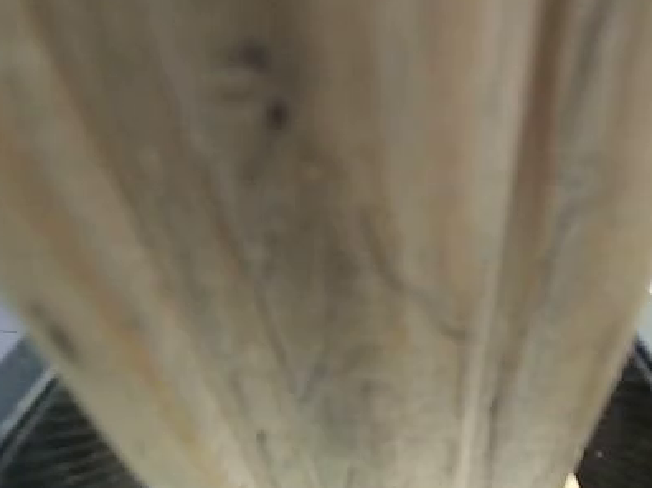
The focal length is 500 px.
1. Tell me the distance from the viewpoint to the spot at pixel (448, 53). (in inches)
1.6in
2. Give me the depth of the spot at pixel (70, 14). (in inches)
1.6in
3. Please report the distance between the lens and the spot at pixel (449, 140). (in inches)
1.7in
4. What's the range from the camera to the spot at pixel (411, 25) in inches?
1.6in
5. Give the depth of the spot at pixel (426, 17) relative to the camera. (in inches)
1.6in
